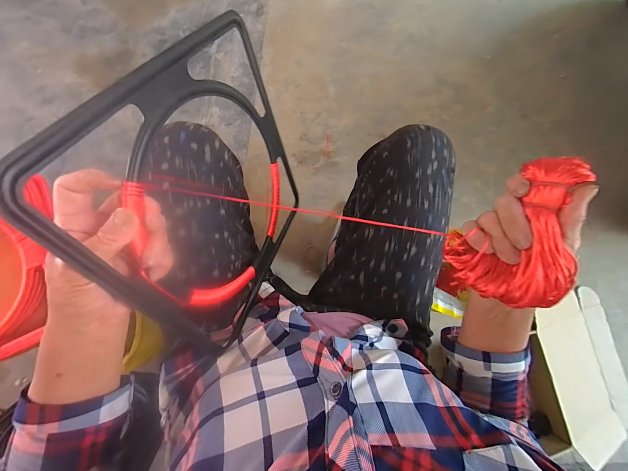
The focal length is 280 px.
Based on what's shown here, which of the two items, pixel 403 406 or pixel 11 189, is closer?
pixel 11 189

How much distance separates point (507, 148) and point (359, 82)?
22.12 inches

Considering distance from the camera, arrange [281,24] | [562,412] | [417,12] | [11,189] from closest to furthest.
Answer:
[11,189], [562,412], [281,24], [417,12]

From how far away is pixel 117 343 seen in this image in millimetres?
279

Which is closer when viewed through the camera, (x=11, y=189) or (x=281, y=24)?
(x=11, y=189)

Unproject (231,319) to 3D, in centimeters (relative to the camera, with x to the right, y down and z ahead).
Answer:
(-11.9, 12.1, 39.9)

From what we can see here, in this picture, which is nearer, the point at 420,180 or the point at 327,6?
the point at 420,180

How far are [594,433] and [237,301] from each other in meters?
1.173

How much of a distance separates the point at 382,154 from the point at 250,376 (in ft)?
1.243

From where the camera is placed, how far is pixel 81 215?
0.237 m

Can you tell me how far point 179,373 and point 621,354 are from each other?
1.210 meters

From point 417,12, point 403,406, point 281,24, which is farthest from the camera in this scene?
point 417,12

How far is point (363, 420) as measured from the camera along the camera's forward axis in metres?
0.244

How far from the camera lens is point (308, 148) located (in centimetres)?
85.6

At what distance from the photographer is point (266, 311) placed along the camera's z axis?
426mm

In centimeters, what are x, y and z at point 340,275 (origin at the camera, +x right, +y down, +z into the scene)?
(4.5, 6.9, 47.9)

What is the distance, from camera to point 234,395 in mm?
282

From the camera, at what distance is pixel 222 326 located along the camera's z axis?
15.45 inches

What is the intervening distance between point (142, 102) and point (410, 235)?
0.363 metres

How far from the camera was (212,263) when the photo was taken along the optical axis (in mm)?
402

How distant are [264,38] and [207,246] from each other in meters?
0.805

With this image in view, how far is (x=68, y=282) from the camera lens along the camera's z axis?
21.3 cm

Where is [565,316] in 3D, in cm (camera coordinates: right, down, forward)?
(77.6, 25.1, 85.4)
